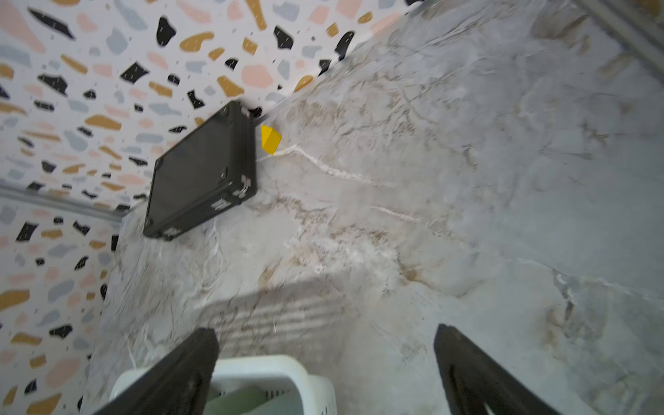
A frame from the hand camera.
how far away is the point at (326, 124) from the point at (508, 233)
Measure in mm.
Approx. 309 mm

Is the point at (326, 124) less than 800 mm from the camera? (Y/N)
Y

What's the depth to the point at (602, 80), in mm?
Approx. 241 mm

How far from the camera would you say the point at (253, 290) is, in mm?
Approx. 394 mm

Along the viewing direction, how far away is the point at (511, 113), in mm?
Approx. 275 mm

Where along the depth axis is the point at (180, 42), counting from the camera, in mm?
Approx. 414 mm

When you look at this photo, can you tell me which of the two, the point at (508, 233) or the point at (412, 161), is positioned farther away from the camera that took it?
The point at (412, 161)

what is distance between the point at (602, 80) and the point at (253, 290)
Measure in mm.
Approx. 507 mm

